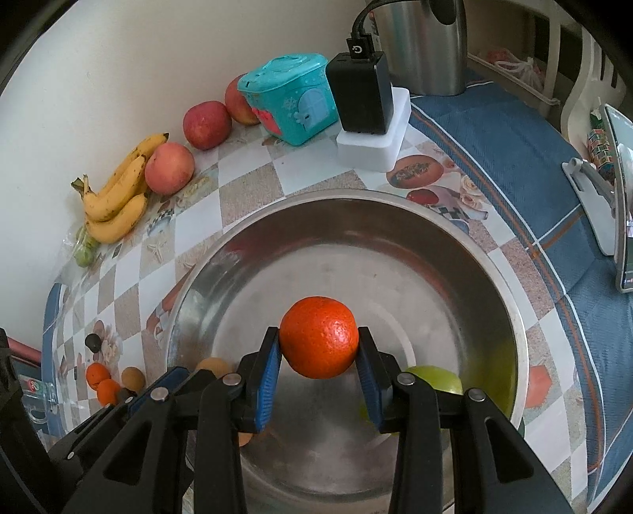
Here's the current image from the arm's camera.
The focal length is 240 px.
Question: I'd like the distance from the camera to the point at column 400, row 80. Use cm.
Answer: 22.8

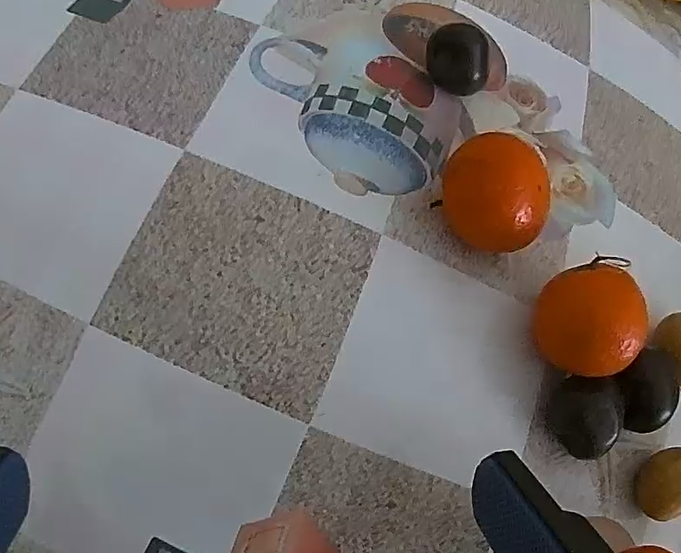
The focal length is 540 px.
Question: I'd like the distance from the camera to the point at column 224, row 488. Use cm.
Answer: 13.1

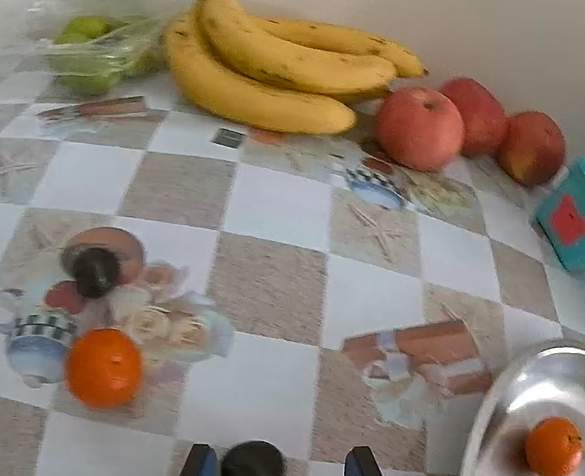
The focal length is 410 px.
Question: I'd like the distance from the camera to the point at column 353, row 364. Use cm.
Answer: 21.5

